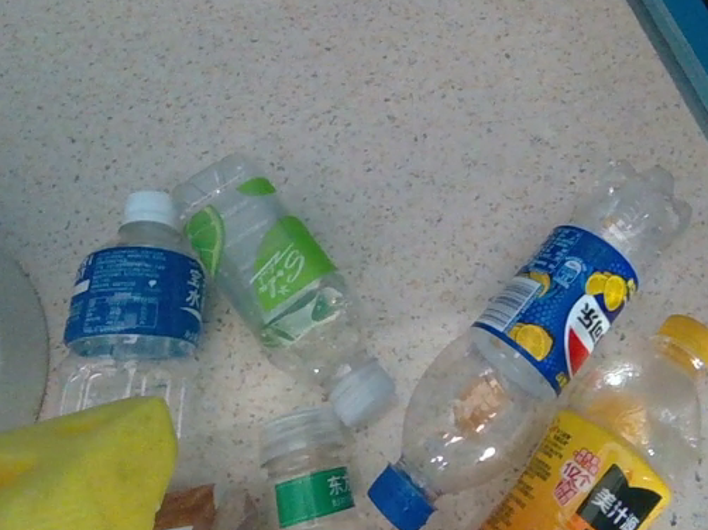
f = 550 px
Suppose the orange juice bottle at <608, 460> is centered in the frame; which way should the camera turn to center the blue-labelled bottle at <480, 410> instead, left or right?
left

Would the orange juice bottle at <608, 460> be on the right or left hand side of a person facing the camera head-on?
left

